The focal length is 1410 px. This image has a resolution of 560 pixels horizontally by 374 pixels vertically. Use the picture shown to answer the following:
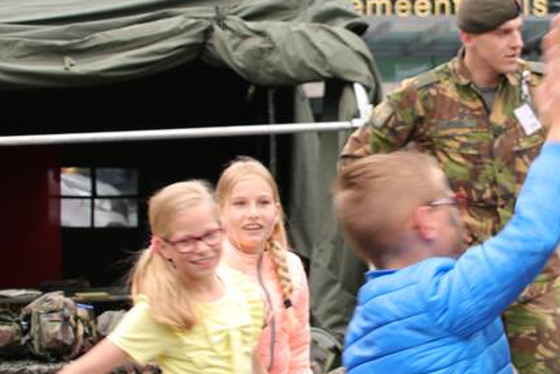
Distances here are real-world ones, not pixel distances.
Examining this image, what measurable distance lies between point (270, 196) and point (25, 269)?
5.92 meters

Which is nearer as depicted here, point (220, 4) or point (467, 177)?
point (467, 177)

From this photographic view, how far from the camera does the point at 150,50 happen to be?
8220 mm

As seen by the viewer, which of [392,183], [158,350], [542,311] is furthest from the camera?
[542,311]

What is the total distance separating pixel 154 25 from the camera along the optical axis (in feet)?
27.3

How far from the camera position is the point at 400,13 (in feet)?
92.7

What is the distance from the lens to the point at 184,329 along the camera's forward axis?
415 centimetres

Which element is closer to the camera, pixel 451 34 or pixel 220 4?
pixel 220 4

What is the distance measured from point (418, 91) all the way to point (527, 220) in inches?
109

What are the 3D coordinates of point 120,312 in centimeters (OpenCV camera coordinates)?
(-72, 57, 652)

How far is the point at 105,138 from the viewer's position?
24.8 ft

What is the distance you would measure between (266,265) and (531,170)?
258 centimetres

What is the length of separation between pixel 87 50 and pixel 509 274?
5770mm

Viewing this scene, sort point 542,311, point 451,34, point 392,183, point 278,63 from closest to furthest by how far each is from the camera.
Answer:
1. point 392,183
2. point 542,311
3. point 278,63
4. point 451,34

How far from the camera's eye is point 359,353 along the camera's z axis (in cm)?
303

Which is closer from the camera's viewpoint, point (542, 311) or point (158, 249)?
point (158, 249)

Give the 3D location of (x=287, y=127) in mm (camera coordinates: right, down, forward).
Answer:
(40, -323, 7647)

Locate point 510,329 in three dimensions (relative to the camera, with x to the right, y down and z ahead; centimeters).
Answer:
(86, 54, 523)

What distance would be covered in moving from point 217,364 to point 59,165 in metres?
6.85

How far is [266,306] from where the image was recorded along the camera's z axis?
5060 mm

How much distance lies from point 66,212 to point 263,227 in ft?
19.4

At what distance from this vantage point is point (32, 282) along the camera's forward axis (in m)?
10.8

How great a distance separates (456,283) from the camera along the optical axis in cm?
284
